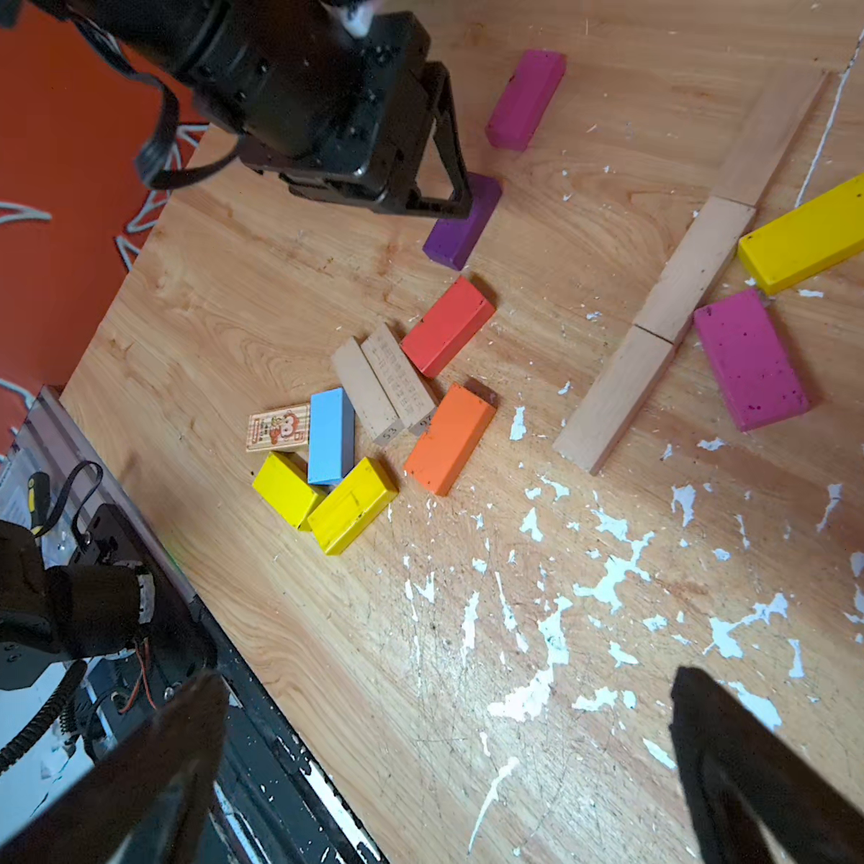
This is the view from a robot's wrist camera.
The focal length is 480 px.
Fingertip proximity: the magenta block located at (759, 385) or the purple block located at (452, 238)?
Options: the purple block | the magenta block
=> the magenta block
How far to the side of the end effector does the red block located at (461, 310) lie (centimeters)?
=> Right 0.5 cm.
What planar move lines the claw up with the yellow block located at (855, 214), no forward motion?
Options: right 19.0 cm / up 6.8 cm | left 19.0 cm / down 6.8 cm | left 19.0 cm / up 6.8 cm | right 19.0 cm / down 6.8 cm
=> right 19.0 cm / up 6.8 cm
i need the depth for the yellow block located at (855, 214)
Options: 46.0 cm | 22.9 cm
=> 22.9 cm
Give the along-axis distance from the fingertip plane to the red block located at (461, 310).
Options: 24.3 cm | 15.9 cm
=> 24.3 cm
